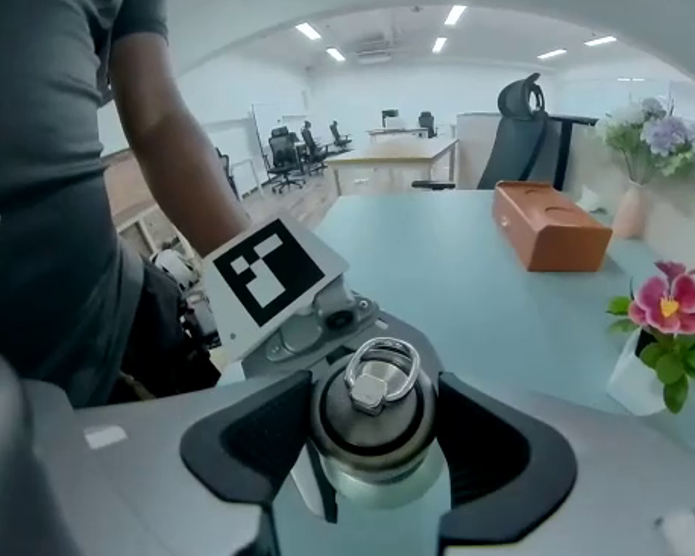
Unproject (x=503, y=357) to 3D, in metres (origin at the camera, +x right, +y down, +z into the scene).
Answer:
(0.173, 0.094, 0.217)

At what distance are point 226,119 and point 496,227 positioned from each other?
4890 mm

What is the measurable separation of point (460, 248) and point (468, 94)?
5917 mm

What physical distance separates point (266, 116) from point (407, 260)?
5445mm

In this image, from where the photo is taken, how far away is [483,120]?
48.73 inches

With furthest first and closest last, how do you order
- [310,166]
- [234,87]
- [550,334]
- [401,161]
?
[310,166] → [234,87] → [401,161] → [550,334]

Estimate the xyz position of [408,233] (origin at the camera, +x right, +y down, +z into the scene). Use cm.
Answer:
(13.2, -9.7, 47.1)

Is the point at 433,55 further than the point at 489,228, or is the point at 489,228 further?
the point at 433,55

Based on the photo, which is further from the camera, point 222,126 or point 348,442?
point 222,126

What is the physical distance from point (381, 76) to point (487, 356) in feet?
21.245

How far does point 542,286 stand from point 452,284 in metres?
0.145

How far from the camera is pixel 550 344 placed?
208 mm

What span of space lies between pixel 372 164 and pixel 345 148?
4.626 meters

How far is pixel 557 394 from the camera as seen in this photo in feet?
0.537

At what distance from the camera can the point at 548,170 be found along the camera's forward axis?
600 mm

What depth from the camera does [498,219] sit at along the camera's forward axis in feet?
1.423

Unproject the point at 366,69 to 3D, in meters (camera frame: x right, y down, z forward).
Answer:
(0.315, -5.113, 4.339)

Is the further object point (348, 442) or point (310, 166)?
point (310, 166)

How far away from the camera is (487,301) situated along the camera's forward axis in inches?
11.22

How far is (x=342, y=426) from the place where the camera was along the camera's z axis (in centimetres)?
9.4

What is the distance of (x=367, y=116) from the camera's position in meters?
4.995

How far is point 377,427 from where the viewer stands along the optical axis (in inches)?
3.58

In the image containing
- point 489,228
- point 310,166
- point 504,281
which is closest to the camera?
point 504,281
